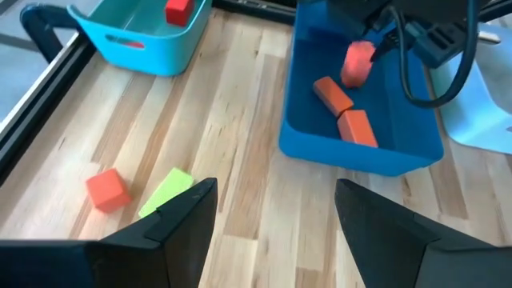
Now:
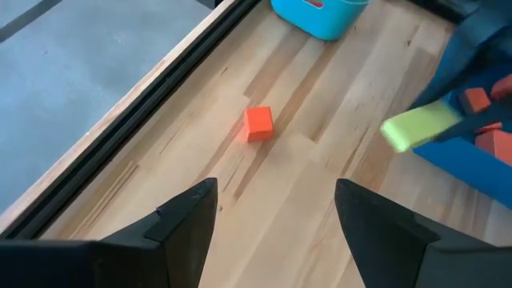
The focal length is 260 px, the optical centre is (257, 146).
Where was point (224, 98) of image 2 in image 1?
[68, 174]
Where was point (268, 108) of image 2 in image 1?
[114, 170]
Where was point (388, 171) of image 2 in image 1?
[267, 185]
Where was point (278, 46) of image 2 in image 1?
[121, 96]
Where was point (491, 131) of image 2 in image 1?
[344, 113]
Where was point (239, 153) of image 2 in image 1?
[98, 229]
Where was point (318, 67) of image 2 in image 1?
[170, 105]
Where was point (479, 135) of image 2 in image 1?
[338, 120]
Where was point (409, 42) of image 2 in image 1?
[256, 53]
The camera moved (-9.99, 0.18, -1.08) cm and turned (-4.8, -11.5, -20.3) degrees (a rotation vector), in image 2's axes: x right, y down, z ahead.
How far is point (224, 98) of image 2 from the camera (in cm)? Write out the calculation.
Match in image 1: (68, 174)
Lens distortion: small
Corrected for the turn = (68, 174) rotated by (4.8, 11.5, 20.3) degrees = (142, 99)
Parallax in x = 142 - 224 = -82 px
Pixels from centre = 142 - 257 = -115 px
Depth = (focal length × move right - pixels from centre × move ahead) / parallax = (260 × (-9.99) - (-115) × (-1.08)) / (-82) = (-2597.4 - 124.2) / (-82) = -2721.6 / (-82) = 33.2 cm
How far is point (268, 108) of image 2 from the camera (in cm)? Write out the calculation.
Match in image 1: (114, 170)
Lens distortion: small
Corrected for the turn = (114, 170) rotated by (4.8, 11.5, 20.3) degrees = (179, 109)
Parallax in x = 179 - 268 = -89 px
Pixels from centre = 179 - 257 = -78 px
Depth = (focal length × move right - pixels from centre × move ahead) / parallax = (260 × (-9.99) - (-78) × (-1.08)) / (-89) = (-2597.4 - 84.24) / (-89) = -2681.64 / (-89) = 30.1 cm
